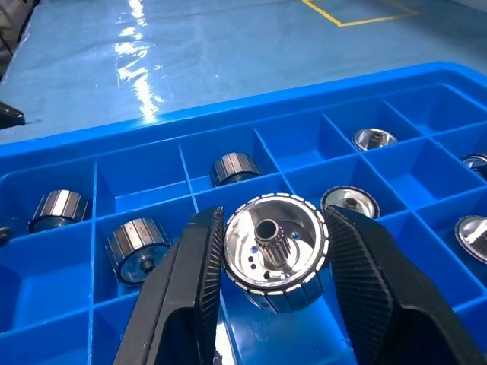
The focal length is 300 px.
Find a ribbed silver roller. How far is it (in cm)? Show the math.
Position in the image: (276, 233)
Endpoints: (275, 194), (278, 312)
Apparent size = sqrt((278 - 275)^2 + (312 - 194)^2) = 118 px
True size ≈ 3.7 cm
Depth = focal length * true size / apparent size = 300 * 3.7 / 118 = 9.4 cm
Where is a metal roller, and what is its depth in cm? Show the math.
Position in the image: (236, 166)
Endpoints: (211, 173), (254, 162)
Apparent size = sqrt((254 - 211)^2 + (173 - 162)^2) = 44 px
True size ≈ 2.8 cm
Depth = focal length * true size / apparent size = 300 * 2.8 / 44 = 19.1 cm
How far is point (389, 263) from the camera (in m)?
0.067
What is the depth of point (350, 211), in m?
0.091
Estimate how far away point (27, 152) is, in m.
0.165
